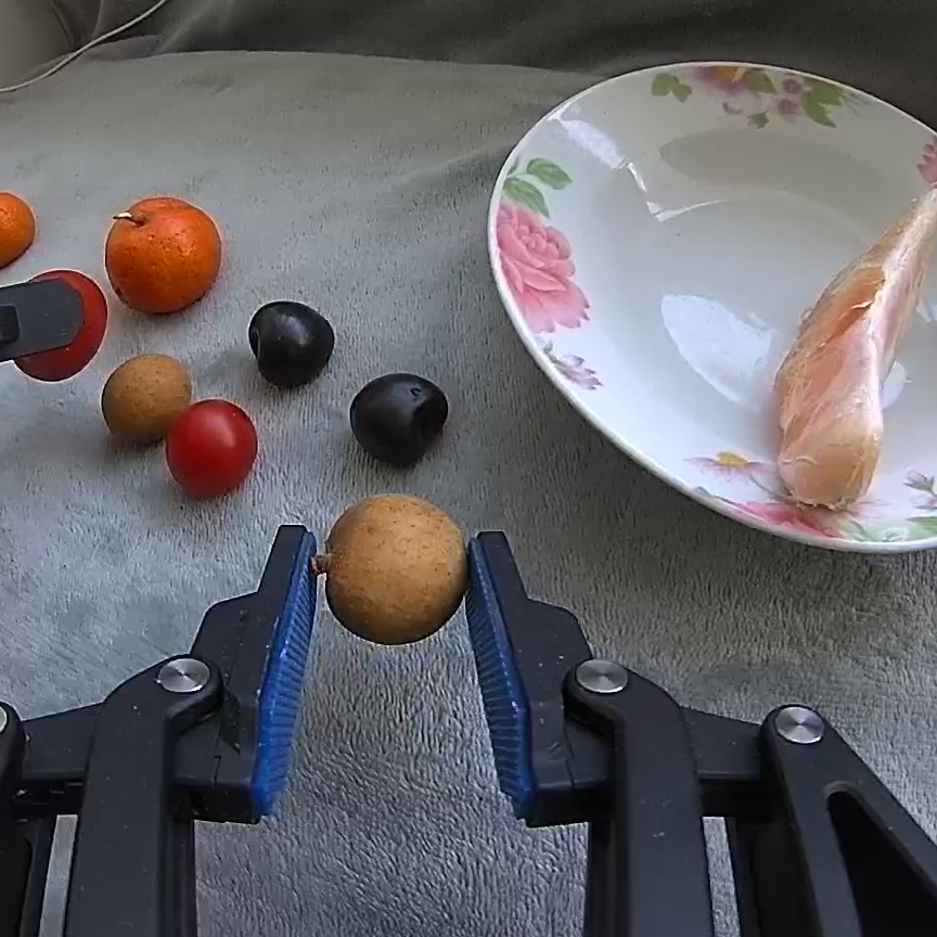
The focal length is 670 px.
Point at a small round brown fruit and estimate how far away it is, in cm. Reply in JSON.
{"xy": [393, 564], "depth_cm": 10.7}
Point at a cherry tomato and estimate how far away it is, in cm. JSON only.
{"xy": [213, 441], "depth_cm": 16.4}
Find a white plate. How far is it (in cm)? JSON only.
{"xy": [670, 221], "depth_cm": 19.3}
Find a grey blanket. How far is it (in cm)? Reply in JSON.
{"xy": [80, 583], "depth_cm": 16.3}
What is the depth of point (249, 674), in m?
0.08
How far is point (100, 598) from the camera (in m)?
0.16
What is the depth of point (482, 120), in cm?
24.8
